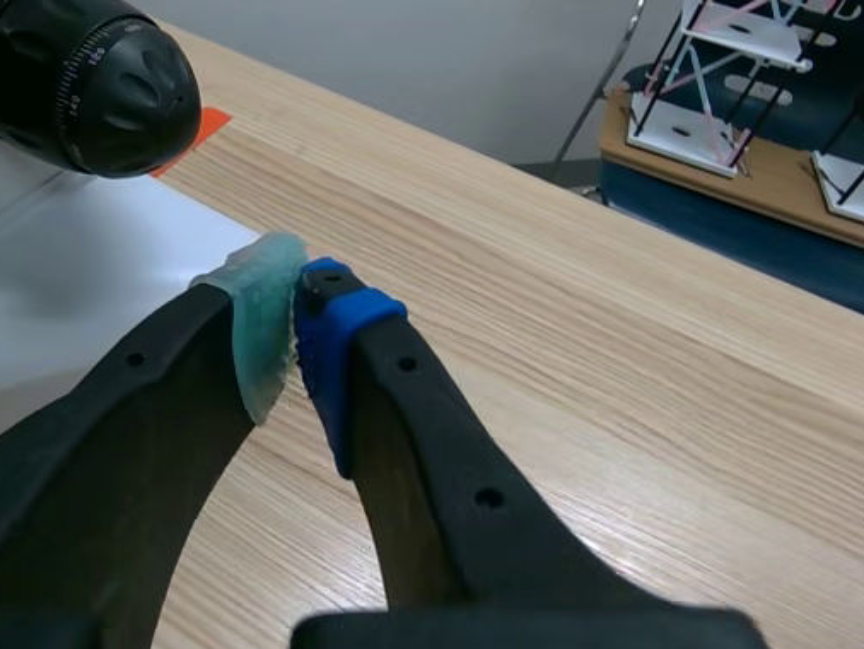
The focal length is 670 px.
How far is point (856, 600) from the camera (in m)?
0.257
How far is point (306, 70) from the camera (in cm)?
127.7
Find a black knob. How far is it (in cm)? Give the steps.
Location: (79, 76)
Edges: (41, 157), (120, 0)
Size in pixels = sqrt((120 - 41)^2 + (157 - 0)^2) = 176 px
True size: about 5.1 cm
Depth = focal length * true size / size in pixels = 670 * 5.1 / 176 = 19.4 cm
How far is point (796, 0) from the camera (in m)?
0.858
